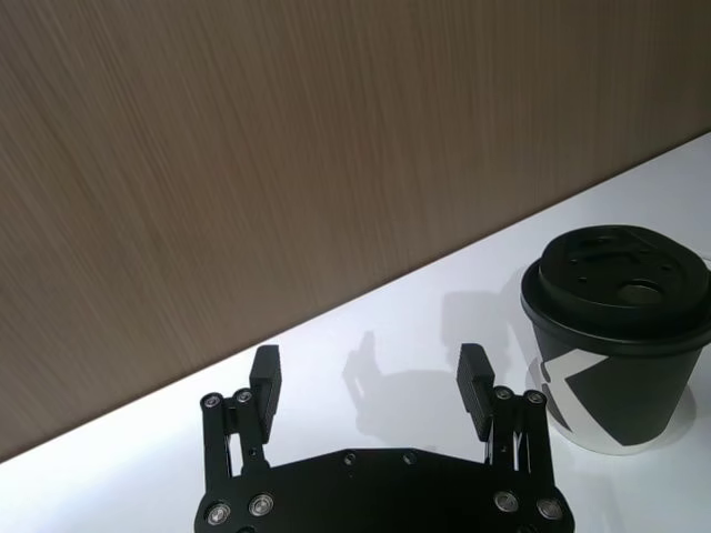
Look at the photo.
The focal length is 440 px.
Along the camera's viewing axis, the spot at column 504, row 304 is 37.9 cm out.
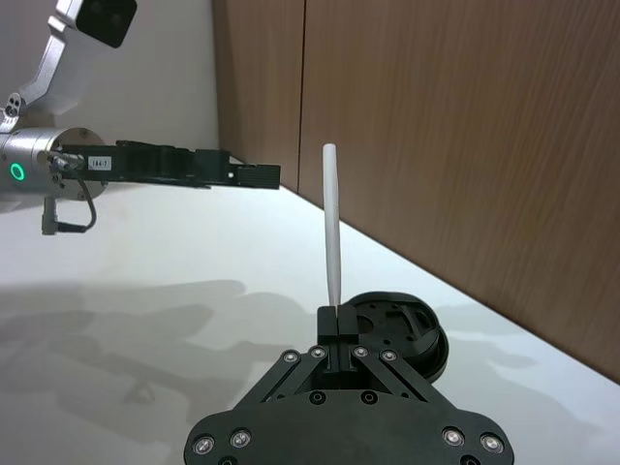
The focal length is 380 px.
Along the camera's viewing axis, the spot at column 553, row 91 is 35.5 cm out.
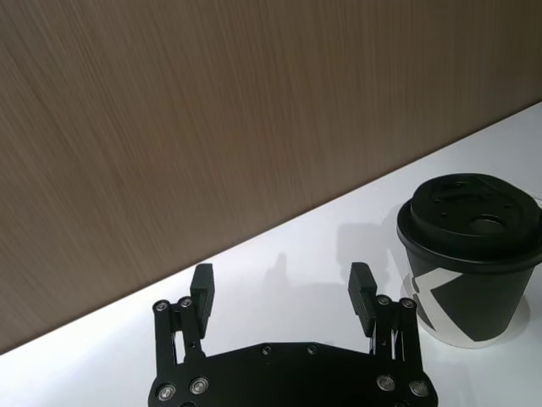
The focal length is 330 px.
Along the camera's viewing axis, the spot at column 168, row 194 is 35.9 cm out.
